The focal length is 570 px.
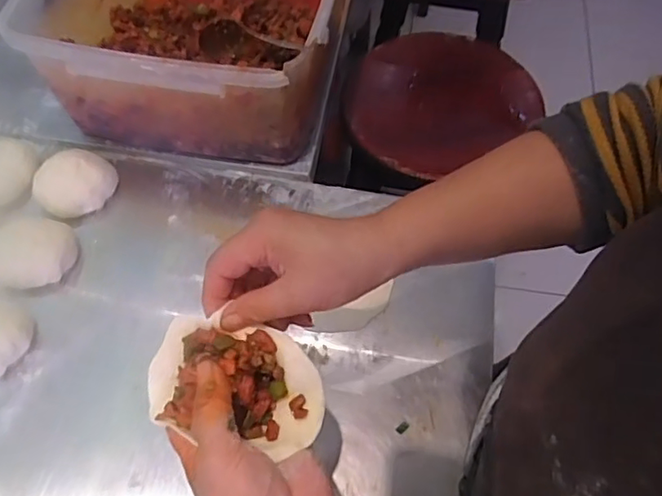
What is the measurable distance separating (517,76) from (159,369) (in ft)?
2.271

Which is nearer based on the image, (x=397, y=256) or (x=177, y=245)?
(x=397, y=256)

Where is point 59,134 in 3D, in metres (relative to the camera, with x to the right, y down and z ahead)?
(-0.306, -0.128, 0.661)

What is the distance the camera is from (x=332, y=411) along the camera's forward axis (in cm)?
51.7

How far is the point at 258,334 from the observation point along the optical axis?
0.369m

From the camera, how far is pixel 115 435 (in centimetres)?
51.2

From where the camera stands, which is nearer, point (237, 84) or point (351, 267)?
point (351, 267)

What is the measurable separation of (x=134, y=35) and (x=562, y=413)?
0.660 metres

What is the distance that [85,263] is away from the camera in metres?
0.608

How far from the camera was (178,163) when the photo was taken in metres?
0.654

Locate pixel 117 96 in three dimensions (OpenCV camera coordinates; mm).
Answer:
(-208, -148, 567)

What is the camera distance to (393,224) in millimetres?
357

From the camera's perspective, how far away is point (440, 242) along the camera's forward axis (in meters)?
0.354

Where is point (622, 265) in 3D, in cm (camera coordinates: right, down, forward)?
(13.2, 0.8, 25.4)

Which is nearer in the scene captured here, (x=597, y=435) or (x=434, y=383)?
(x=597, y=435)

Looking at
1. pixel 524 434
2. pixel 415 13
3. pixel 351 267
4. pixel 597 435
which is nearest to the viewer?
pixel 597 435

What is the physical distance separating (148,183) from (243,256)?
0.343 meters

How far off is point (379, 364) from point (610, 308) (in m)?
0.312

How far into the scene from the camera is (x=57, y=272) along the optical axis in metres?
0.576

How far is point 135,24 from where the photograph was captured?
718mm

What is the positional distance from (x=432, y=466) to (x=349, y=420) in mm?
81

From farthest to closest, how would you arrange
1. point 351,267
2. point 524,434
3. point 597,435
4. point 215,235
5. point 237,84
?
point 215,235, point 237,84, point 351,267, point 524,434, point 597,435

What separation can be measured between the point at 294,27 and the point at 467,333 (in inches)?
13.86
